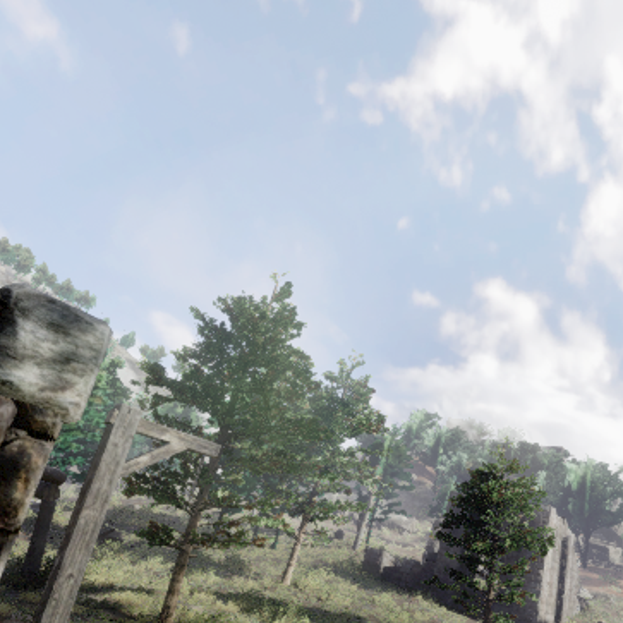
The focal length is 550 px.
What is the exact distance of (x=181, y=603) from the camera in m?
18.3

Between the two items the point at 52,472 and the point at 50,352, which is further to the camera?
the point at 52,472

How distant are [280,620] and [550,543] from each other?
9998 mm

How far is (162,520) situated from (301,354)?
2716 cm

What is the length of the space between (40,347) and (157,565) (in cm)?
2335

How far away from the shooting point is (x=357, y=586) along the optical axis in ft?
89.0

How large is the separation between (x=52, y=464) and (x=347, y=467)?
1420 cm

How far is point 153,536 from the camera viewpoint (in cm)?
1540

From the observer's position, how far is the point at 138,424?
7.58 metres

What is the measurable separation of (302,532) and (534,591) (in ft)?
40.0

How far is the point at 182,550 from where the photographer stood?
1614 cm

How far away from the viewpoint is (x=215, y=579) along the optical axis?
22779 mm

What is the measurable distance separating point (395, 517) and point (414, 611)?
145 feet

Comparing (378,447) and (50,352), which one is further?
(378,447)

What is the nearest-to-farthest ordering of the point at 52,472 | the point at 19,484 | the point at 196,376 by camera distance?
1. the point at 19,484
2. the point at 196,376
3. the point at 52,472

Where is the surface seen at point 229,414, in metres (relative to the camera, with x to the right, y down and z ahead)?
(-2.51, 3.49, 18.18)

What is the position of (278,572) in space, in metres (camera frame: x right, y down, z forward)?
(-1.55, 13.37, 26.96)

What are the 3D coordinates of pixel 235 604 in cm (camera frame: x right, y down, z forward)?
(-257, 1041, 1876)

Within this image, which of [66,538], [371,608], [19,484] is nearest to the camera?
[19,484]

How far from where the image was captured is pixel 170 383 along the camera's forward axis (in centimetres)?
1777

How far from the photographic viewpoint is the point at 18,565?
1944cm

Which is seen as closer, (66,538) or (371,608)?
(66,538)

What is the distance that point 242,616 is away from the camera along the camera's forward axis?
16.8 metres
